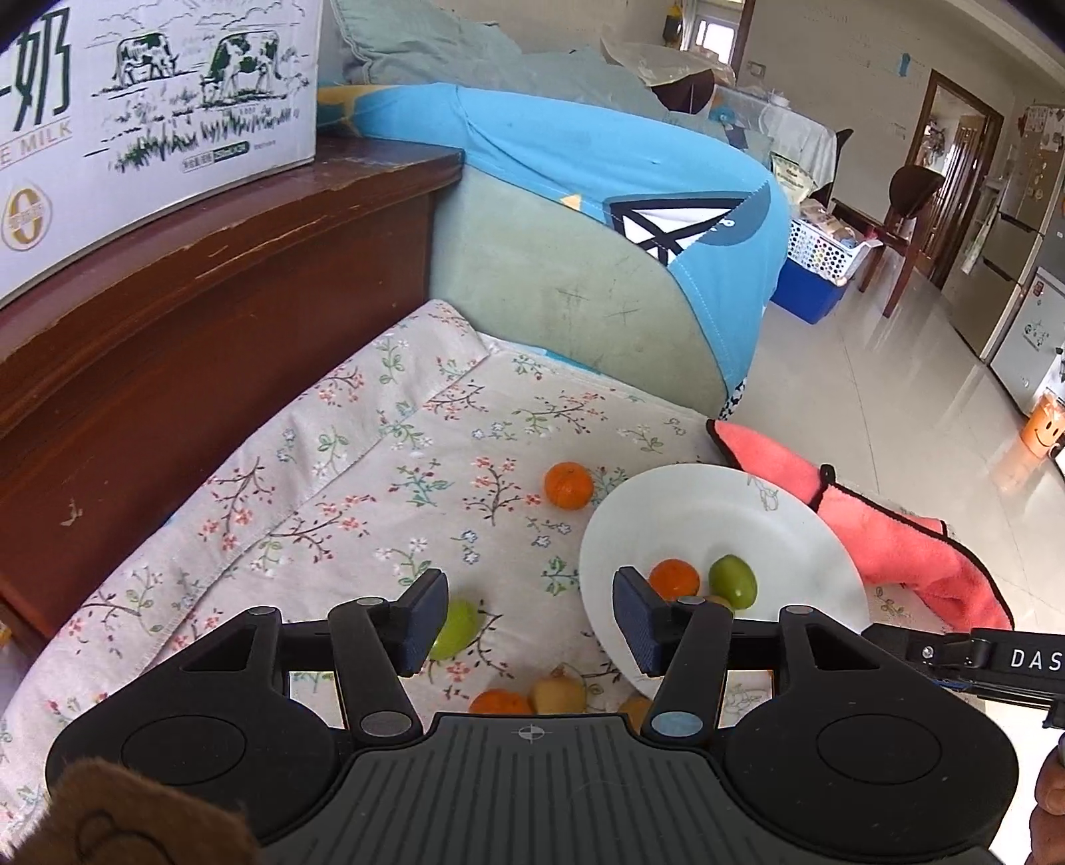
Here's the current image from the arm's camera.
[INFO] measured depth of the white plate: 33.2 cm
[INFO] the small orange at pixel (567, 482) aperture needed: 3.3 cm
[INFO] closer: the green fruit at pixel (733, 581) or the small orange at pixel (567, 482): The green fruit
